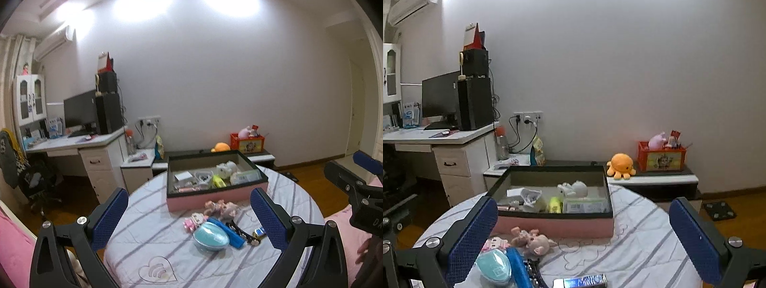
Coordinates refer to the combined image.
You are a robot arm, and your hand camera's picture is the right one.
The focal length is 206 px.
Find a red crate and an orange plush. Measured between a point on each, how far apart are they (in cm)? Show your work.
Red crate: at (661, 157), depth ≈ 133.4 cm
Orange plush: at (621, 165), depth ≈ 129.1 cm
Gap across the image ≈ 29.6 cm
Depth gap = 133.4 - 129.1 = 4.3 cm
Straight-line distance = √(gap across the image² + depth gap²) = √(29.6² + 4.3²) = 29.9 cm
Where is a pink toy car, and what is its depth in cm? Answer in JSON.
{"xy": [494, 244], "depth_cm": 31.0}
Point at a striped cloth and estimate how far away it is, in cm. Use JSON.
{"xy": [636, 262], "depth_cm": 29.3}
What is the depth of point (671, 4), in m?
1.238
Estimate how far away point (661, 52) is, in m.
1.354
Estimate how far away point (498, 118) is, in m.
1.612
